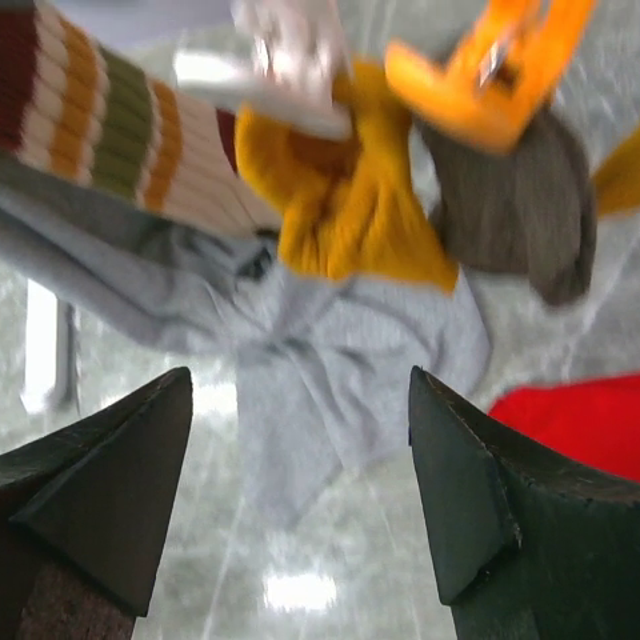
If the striped sock located at [54, 94] and the orange clip were swept leftward together in the camera's view, which of the striped sock located at [54, 94] or the orange clip would be at the back, liable to be bumped from behind? Answer in JSON. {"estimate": "the orange clip"}
Suppose the striped sock located at [54, 94] and the orange clip traded spots. Would the striped sock located at [54, 94] then be nearer the camera than the orange clip? Answer in JSON. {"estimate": "yes"}
If this photo were flipped top-to-bottom, would the striped sock located at [54, 94] be to the left or right of the orange clip? Answer in JSON. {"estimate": "left"}
